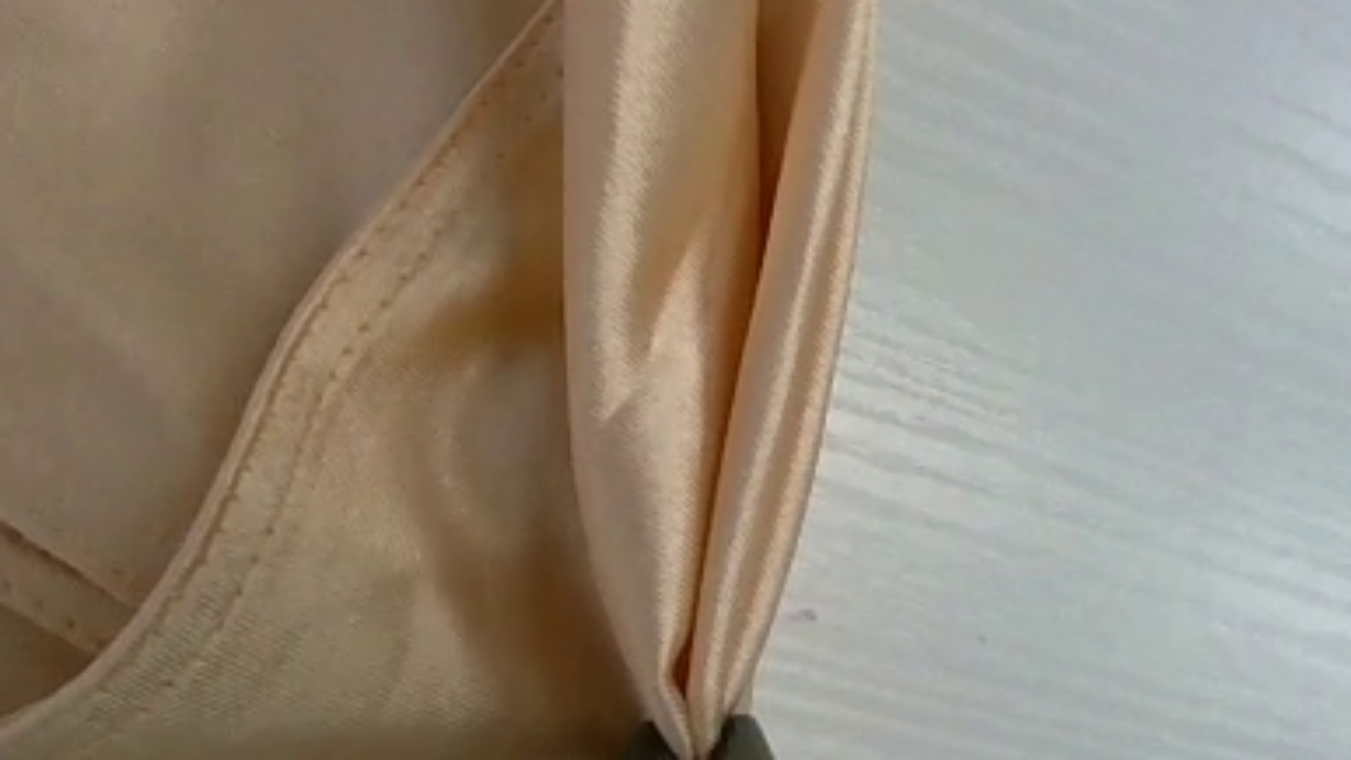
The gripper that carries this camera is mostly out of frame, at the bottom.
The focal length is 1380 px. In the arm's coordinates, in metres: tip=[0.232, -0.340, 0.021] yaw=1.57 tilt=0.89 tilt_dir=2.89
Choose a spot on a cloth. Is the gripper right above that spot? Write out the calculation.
Cloth: pixel (215, 215)
Spot straight below the gripper: (655, 733)
Offset right in the picture ≈ -0.049 m
Offset up in the picture ≈ 0.057 m
Picture right, in the arm's axes = (cos(yaw), sin(yaw)) = (cos(1.57), sin(1.57)) = (0.001, 1.000)
Picture up, in the arm's axes = (-sin(yaw), cos(yaw)) = (-1.000, 0.001)
Move = offset right × picture right + offset up × picture up = -0.049 × (0.001, 1.000) + 0.057 × (-1.000, 0.001) = (-0.057, -0.049) m
New position = tip + move = (0.232, -0.340) + (-0.057, -0.049) = (0.175, -0.389) m
Distance to move = √((-0.057)² + (-0.049)²) = 0.075 m
Lined up (within 0.02 m)? 0.075 ≥ 0.02, so no
